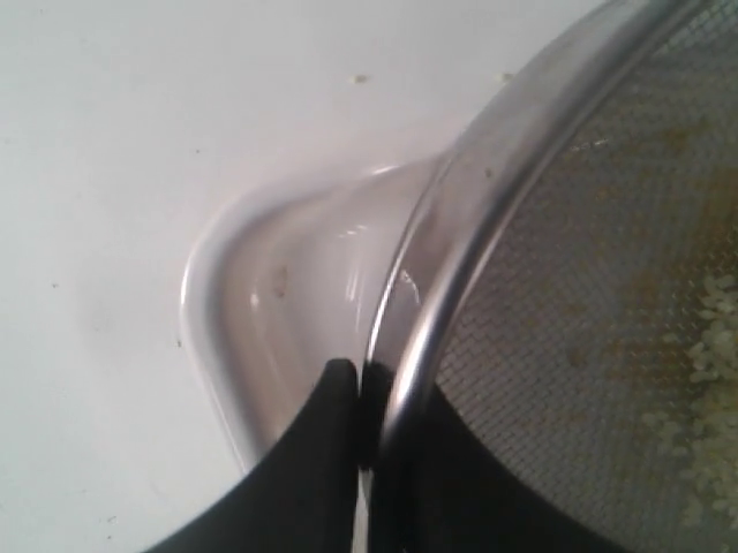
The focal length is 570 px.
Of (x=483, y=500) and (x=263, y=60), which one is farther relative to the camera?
(x=263, y=60)

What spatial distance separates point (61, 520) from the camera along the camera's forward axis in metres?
0.138

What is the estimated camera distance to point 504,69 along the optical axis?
5.39 inches

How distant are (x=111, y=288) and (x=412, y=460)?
86mm

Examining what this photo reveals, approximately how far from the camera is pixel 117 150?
0.416 feet

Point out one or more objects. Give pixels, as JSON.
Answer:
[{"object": "sieve", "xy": [484, 197]}]

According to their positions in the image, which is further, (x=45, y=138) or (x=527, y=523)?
(x=45, y=138)

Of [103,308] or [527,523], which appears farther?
[103,308]

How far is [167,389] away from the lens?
0.137 meters

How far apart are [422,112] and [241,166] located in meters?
0.044

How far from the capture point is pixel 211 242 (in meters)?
0.132

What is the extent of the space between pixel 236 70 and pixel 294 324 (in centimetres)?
6.1

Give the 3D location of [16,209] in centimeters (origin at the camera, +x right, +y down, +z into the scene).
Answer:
(-7.7, -0.9, 12.5)

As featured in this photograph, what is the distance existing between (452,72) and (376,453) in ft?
0.298

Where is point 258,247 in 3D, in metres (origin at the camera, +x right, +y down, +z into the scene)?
(-0.026, -0.001, 0.134)

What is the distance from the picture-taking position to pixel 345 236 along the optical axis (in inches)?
5.41

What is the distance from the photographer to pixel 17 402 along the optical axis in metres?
0.132

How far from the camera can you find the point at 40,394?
13.2 centimetres
